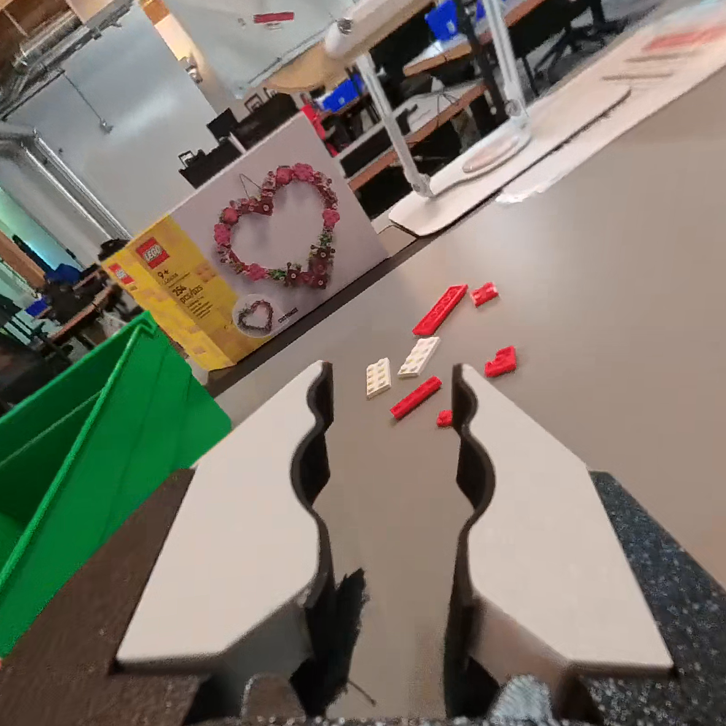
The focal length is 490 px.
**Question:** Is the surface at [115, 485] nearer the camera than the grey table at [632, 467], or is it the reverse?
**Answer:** The grey table at [632, 467].

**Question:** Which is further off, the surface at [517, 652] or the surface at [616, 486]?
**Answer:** The surface at [616, 486].

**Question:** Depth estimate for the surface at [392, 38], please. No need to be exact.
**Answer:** Approx. 325 centimeters.

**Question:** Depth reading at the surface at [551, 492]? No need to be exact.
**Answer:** Approx. 8 centimeters.

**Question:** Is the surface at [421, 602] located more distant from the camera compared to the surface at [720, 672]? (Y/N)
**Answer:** Y.

